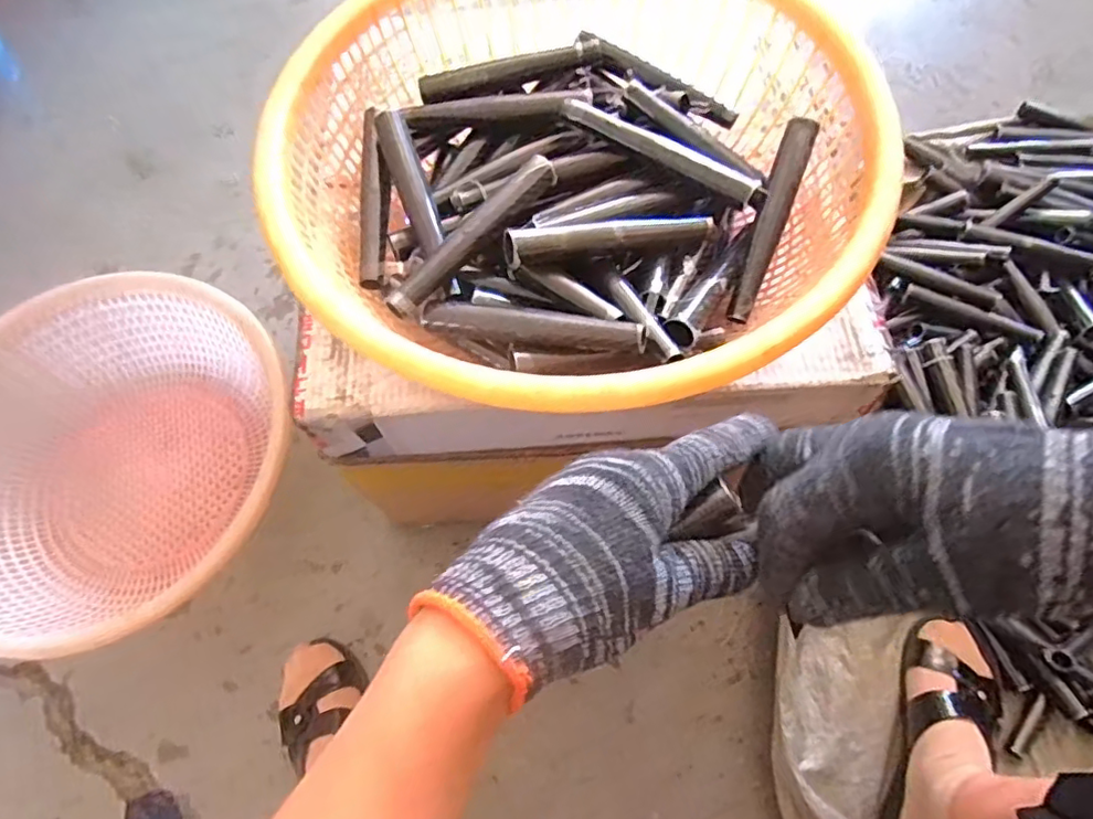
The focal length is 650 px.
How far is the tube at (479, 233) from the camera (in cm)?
44.9
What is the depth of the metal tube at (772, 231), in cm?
46.5
